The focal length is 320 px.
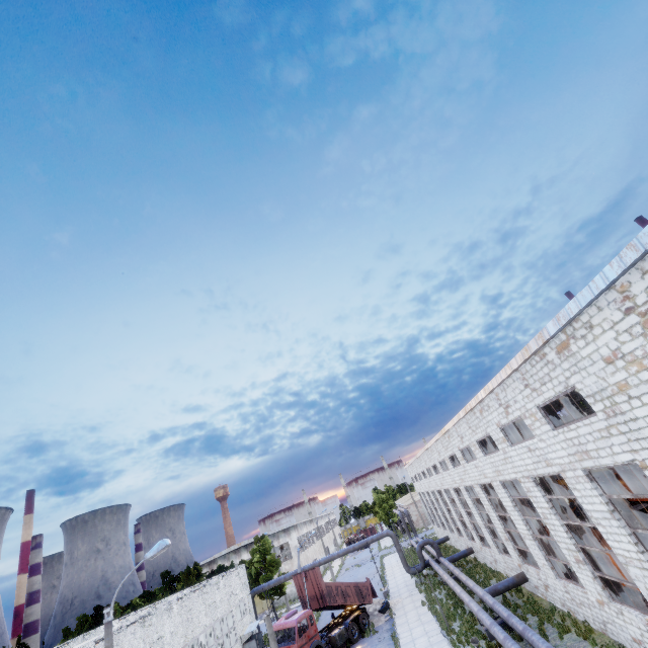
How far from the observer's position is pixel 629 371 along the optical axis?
8.71 meters

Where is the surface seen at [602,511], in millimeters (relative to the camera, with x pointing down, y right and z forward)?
(6884, 10224, 11875)

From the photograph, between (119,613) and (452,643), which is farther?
(119,613)

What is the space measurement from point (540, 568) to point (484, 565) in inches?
508

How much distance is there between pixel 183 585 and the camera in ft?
137

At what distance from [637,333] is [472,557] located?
3719 centimetres

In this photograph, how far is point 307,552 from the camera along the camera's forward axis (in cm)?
5966

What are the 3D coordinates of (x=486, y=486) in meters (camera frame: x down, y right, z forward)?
(12.19, 12.19, 24.31)

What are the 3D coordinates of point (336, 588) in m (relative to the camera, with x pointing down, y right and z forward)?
(22.09, 1.06, 27.03)

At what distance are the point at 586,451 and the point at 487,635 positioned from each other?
14.9 meters

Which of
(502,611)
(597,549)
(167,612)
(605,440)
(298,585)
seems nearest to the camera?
(605,440)

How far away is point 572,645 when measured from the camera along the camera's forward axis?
15.2 metres

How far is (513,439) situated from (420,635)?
1656 cm

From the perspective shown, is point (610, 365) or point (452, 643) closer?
point (610, 365)

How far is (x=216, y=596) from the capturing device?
92.7ft

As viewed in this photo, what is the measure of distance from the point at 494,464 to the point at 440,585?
19119 millimetres

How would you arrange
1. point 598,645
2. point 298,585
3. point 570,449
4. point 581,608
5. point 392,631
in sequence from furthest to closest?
1. point 298,585
2. point 392,631
3. point 581,608
4. point 598,645
5. point 570,449

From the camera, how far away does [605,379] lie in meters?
9.53

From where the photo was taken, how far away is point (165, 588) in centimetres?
3894

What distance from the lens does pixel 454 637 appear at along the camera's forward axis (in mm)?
20375

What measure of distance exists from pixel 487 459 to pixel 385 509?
58514mm

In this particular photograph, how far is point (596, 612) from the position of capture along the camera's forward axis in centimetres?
1490

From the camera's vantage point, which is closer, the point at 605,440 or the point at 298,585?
the point at 605,440
